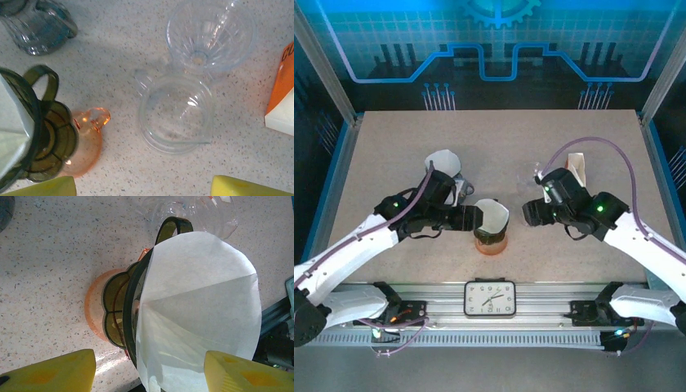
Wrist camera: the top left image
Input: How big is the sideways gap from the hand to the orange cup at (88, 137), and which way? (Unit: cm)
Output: 8.3 cm left
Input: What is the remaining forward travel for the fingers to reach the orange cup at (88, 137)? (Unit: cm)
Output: 18.5 cm
